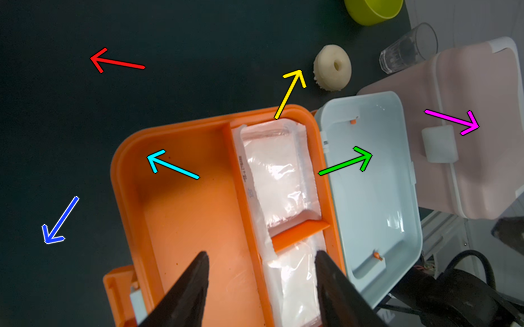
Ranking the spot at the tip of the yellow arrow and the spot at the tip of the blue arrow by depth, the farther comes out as the spot at the tip of the yellow arrow.
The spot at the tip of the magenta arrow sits 0.223 meters from the camera.
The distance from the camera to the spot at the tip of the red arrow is 0.210 meters.
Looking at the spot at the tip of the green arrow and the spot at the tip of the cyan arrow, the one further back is the spot at the tip of the green arrow.
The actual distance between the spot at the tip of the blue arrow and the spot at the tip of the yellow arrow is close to 0.378 meters.
